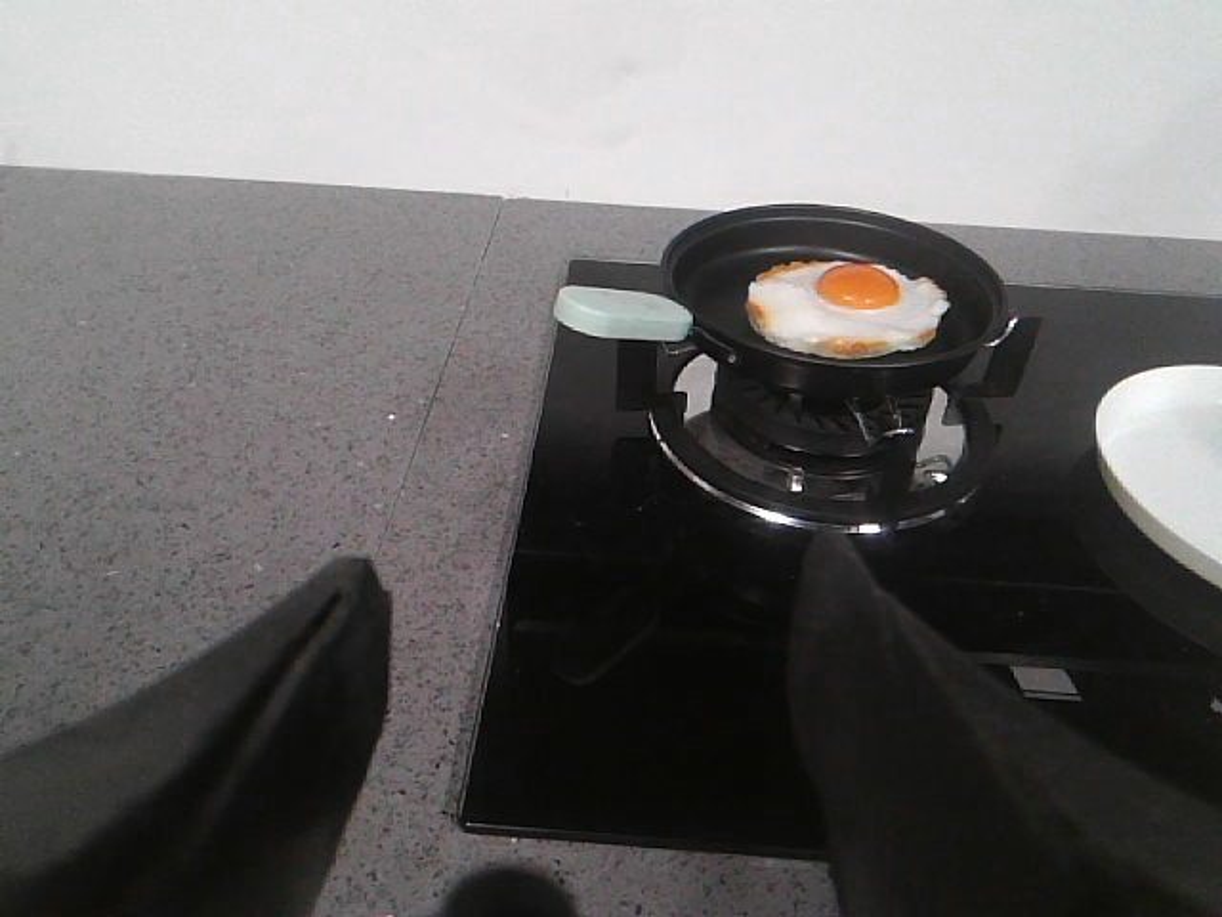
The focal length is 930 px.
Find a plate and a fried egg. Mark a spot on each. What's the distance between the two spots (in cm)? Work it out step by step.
Plate: pixel (1159, 419), depth ≈ 49.9 cm
Fried egg: pixel (846, 310), depth ≈ 45.5 cm
Difference in the image plane ≈ 18.4 cm
Depth difference = 49.9 − 45.5 = 4.4 cm
Total distance = √(difference in the image plane² + depth difference²) = √(18.4² + 4.4²) = 18.9 cm
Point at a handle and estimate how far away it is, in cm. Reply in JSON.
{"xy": [592, 310], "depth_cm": 36.2}
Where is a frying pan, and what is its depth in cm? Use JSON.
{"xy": [715, 258], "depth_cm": 50.3}
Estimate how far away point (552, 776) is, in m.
0.335
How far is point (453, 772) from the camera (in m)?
0.337
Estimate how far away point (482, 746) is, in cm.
34.4
